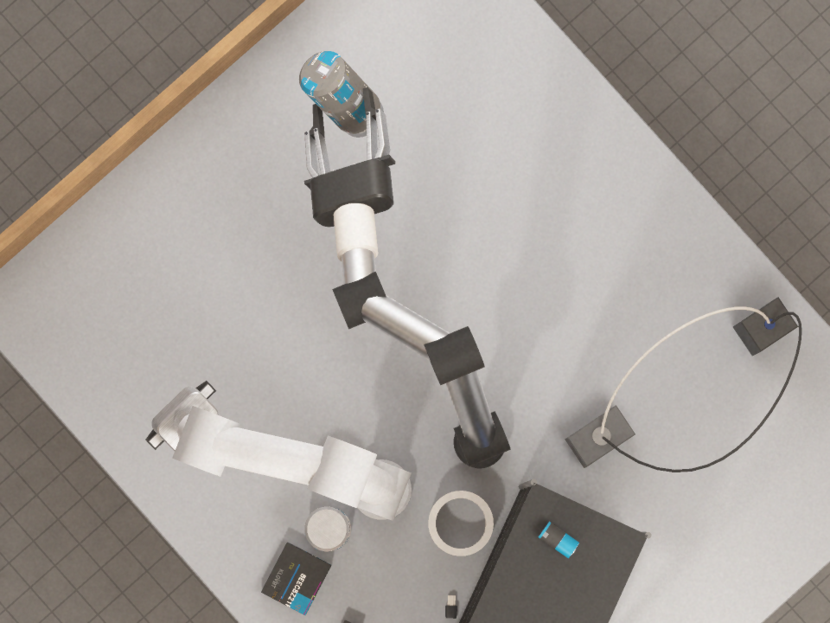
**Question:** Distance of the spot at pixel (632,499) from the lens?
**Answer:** 4.33m from the camera.

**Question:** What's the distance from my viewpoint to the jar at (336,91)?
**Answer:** Approximately 4.06m.

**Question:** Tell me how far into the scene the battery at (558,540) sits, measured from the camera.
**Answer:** It's 3.82m away.

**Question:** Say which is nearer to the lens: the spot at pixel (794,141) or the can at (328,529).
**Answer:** The closer one is the can at (328,529).

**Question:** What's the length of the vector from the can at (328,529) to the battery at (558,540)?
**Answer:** Just about 0.50m.

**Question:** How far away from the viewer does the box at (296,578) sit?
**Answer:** The camera is 4.29m from the box at (296,578).

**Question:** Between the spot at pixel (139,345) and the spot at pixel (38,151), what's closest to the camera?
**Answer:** The closer one is the spot at pixel (139,345).

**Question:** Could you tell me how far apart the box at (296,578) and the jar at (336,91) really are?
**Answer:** Straight line: 0.75m.

